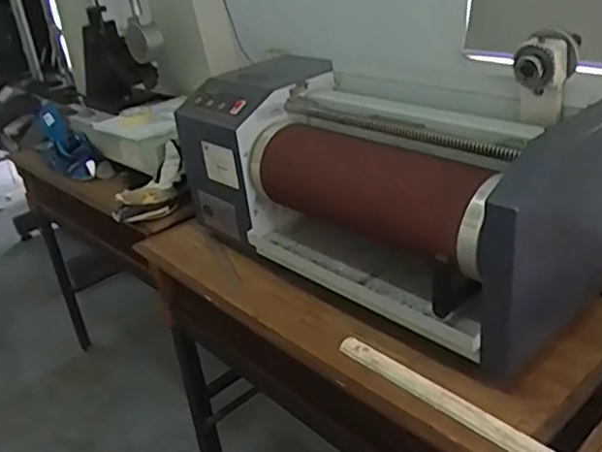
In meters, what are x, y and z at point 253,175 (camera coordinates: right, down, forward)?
(-0.085, -0.091, 1.098)

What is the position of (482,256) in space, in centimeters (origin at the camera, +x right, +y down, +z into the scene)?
(22.3, 3.8, 75.7)

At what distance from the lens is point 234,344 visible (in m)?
1.568

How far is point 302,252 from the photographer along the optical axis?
3.586 ft

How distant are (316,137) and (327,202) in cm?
14.1

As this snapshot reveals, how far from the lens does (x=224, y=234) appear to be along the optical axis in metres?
1.247

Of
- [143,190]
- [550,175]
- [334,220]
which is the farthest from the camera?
[143,190]

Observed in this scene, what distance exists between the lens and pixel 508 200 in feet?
2.316

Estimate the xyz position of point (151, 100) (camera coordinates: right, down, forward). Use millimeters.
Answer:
(-426, -358, 1753)

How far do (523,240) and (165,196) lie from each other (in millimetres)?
886

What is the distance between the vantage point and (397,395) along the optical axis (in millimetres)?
827

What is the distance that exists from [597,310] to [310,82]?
0.623 m

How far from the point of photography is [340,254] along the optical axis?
124.5cm

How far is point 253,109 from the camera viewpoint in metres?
1.085

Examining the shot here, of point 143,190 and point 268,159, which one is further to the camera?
point 143,190

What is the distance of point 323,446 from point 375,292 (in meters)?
0.900

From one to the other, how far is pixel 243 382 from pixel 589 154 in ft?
3.691

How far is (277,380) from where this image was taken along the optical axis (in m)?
1.644

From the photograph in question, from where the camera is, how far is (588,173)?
763mm

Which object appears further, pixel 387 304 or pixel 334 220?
pixel 334 220

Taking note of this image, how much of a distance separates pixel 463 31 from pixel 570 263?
1127mm

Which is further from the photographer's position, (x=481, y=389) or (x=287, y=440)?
(x=287, y=440)

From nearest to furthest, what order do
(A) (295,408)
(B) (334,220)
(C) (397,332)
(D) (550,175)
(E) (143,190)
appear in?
(D) (550,175), (C) (397,332), (B) (334,220), (E) (143,190), (A) (295,408)
